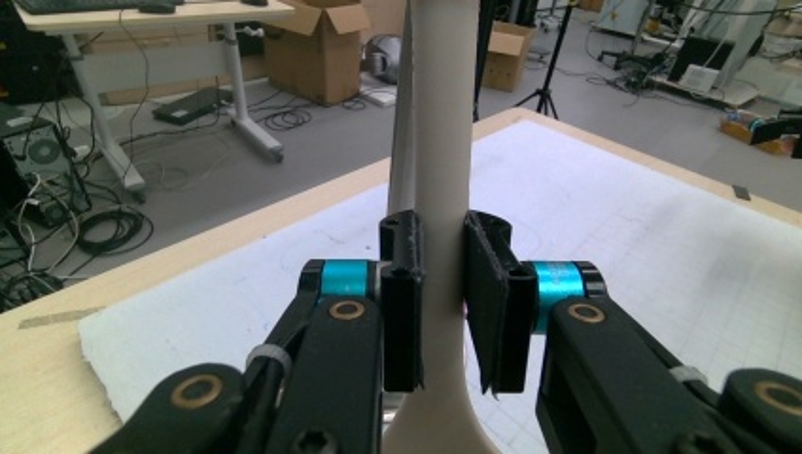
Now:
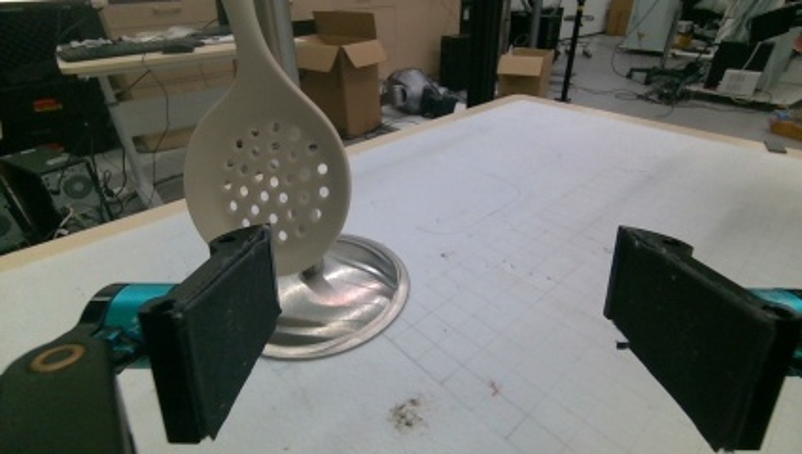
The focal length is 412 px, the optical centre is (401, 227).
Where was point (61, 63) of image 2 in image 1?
[25, 16]
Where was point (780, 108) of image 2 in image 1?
[730, 108]
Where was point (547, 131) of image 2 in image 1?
[555, 165]
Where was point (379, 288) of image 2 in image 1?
hidden
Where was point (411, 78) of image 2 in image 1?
[392, 46]
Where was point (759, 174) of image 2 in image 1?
[732, 230]
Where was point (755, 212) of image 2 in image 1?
[730, 273]
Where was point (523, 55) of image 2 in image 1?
[503, 32]
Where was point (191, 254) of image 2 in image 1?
[263, 303]
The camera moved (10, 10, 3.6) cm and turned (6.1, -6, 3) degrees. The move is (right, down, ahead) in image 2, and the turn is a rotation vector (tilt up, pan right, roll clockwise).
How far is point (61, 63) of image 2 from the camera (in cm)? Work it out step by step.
In image 1: (25, 16)
Lens distortion: small
With the camera's turn undone = (25, 16) rotated by (-6.1, 6, -3) degrees = (103, 99)
Disparity in x = 103 − 61 = 42 px
Pixels from centre = 103 − 401 = -298 px
Depth = (focal length × move right − pixels from centre × move ahead) / disparity = (412 × 10 − (-298) × 3.6) / 42 = (4120 − (-1072.8)) / 42 = 5192.8 / 42 = 123.6 cm
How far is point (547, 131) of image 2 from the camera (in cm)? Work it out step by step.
In image 1: (555, 165)
Lens distortion: small
With the camera's turn undone = (555, 165) rotated by (-6.1, 6, -3) degrees = (602, 198)
Disparity in y = 198 − 131 = 67 px
Pixels from centre = 198 − 227 = -29 px
Depth = (focal length × move down − pixels from centre × move ahead) / disparity = (412 × 10 − (-29) × 3.6) / 67 = (4120 − (-104.4)) / 67 = 4224.4 / 67 = 63.1 cm
